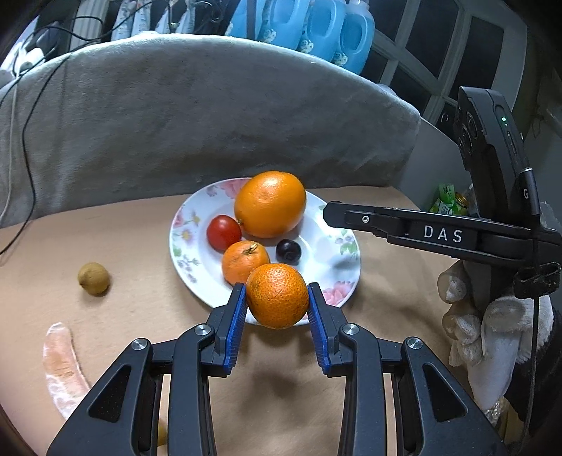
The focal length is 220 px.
The depth at the point at (193, 228) is 190 mm.
Looking through the camera, the point at (378, 323) is about 182 mm away.
The Euclidean distance from the point at (378, 323) to the point at (357, 227) measures 109 mm.
From where the picture was taken, the point at (328, 153) is about 294 mm away.
The point at (357, 227) appears at a camera distance of 144 mm.
Seen from the camera, the point at (370, 182) lies at a depth of 376 mm.
Of the point at (404, 133) and the point at (314, 274), the one farther from the camera is the point at (404, 133).
As the crow flies, the point at (370, 182) to the point at (314, 274) is 261 mm.
